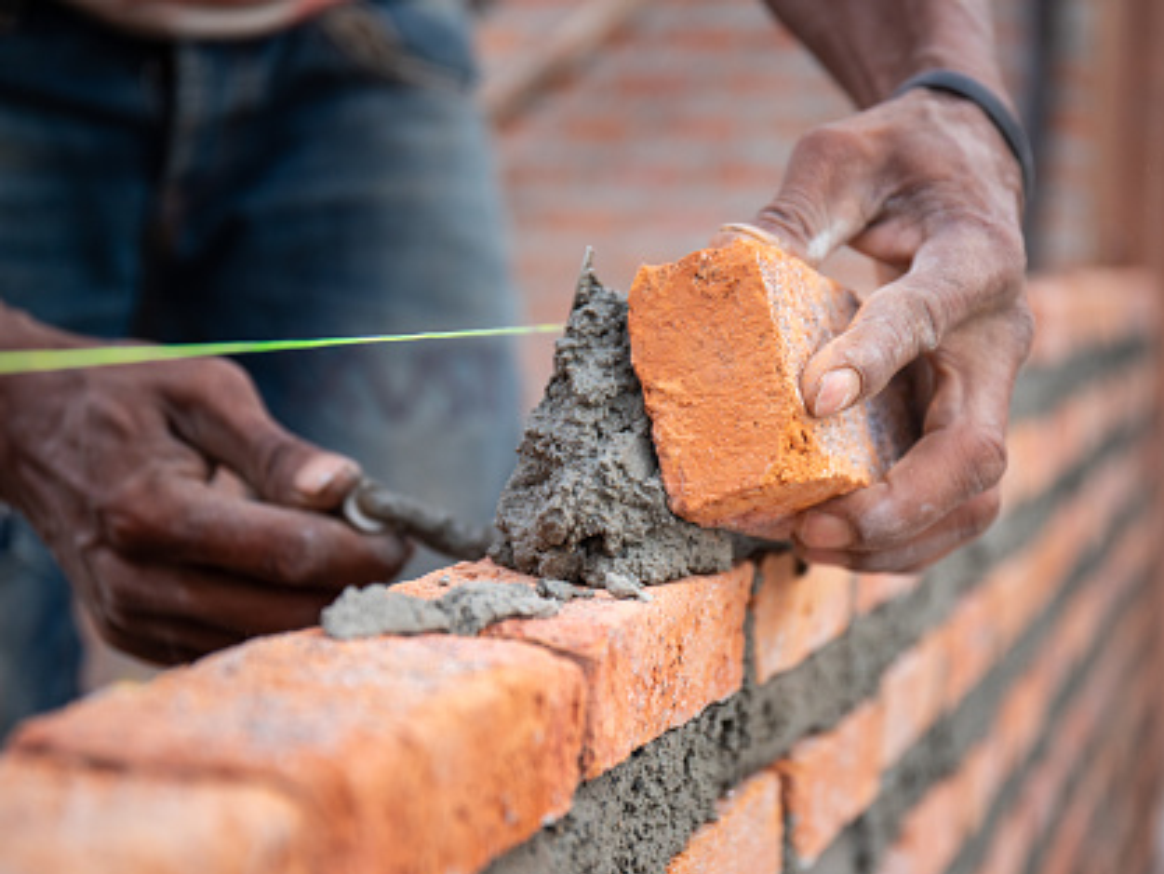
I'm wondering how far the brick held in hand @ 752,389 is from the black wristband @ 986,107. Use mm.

Approximately 185mm.

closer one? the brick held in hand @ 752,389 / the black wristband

The brick held in hand.

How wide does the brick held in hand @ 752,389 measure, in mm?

Approximately 83mm.

